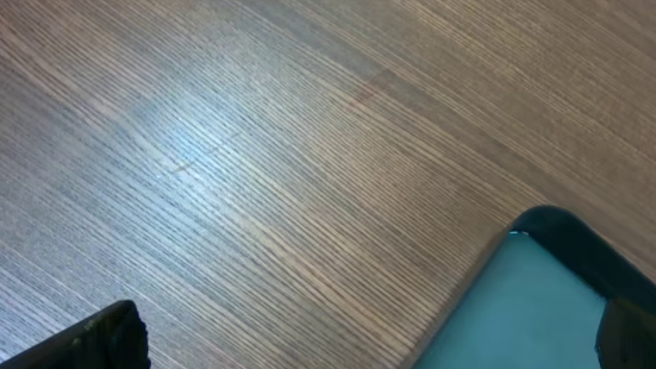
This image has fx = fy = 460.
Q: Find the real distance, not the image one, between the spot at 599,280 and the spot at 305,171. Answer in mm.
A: 179
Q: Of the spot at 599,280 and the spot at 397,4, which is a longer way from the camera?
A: spot at 397,4
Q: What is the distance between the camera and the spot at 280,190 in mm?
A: 262
